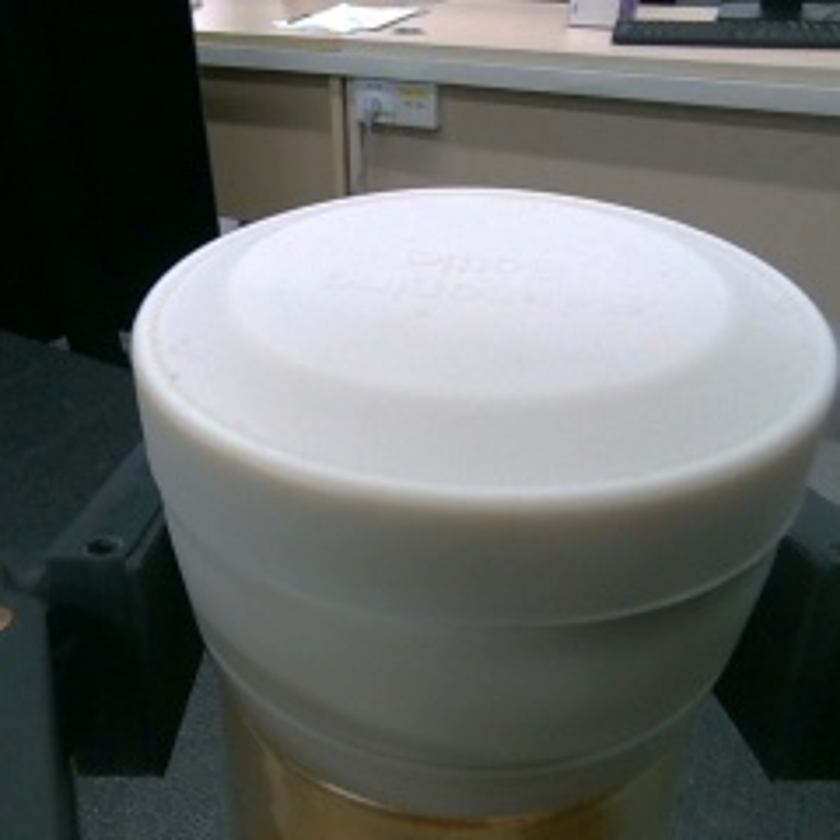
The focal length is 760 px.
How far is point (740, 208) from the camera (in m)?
1.249
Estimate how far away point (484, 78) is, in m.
1.303
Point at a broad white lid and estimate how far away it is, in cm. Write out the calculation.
Pixel: (488, 344)
Endpoints: (139, 325), (834, 364)
Span in pixels = √((834 - 139)² + (364 - 325)²) = 696 px
Physical span ≈ 6.1 cm
Depth = focal length · physical span / span in pixels = 760 · 6.1 / 696 = 6.7 cm
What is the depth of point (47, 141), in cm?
107.0
